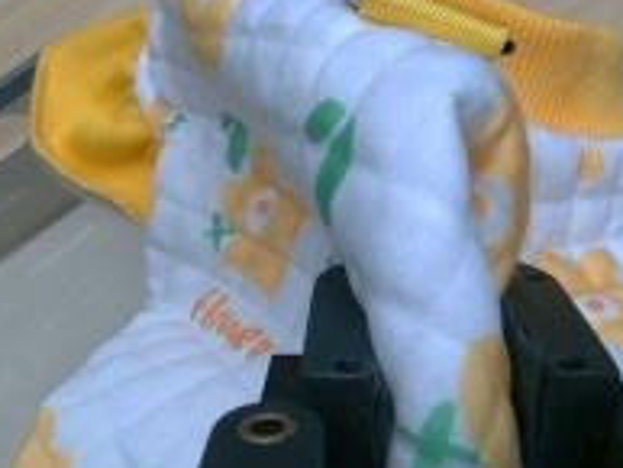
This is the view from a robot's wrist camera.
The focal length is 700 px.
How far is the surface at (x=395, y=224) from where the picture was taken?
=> ~0.083 metres
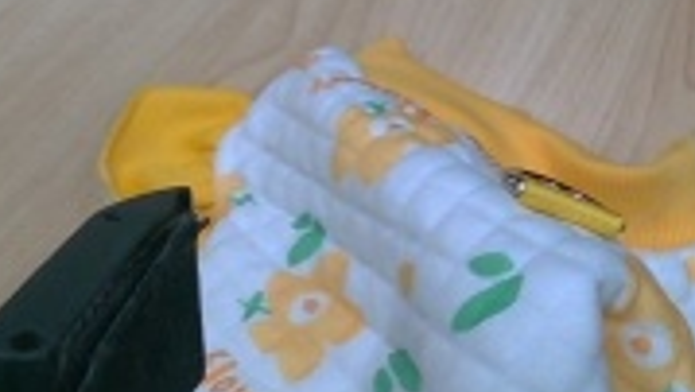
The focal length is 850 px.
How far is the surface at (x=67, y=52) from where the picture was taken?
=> ~0.271 metres
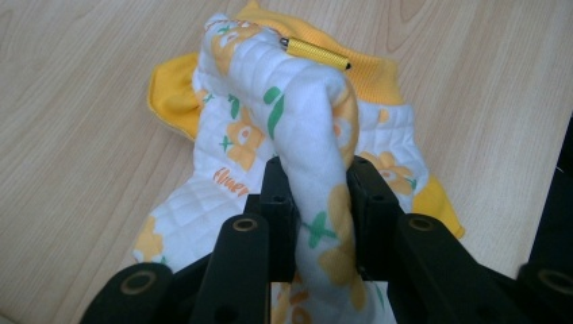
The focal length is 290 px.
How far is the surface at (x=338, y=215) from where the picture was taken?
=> ~0.080 metres
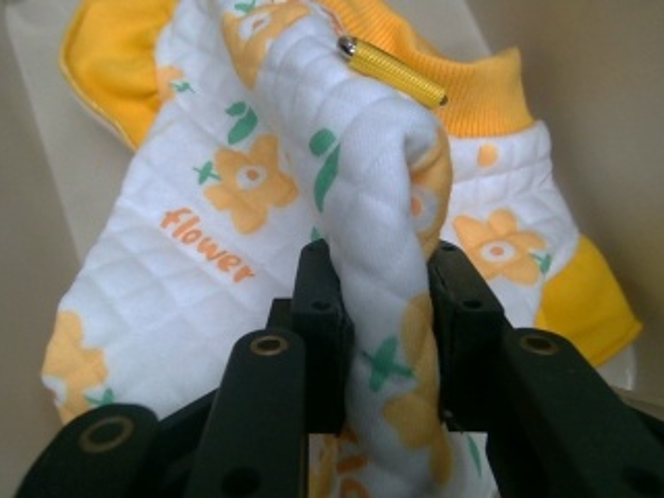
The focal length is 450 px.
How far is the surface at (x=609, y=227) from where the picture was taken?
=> ~0.145 metres
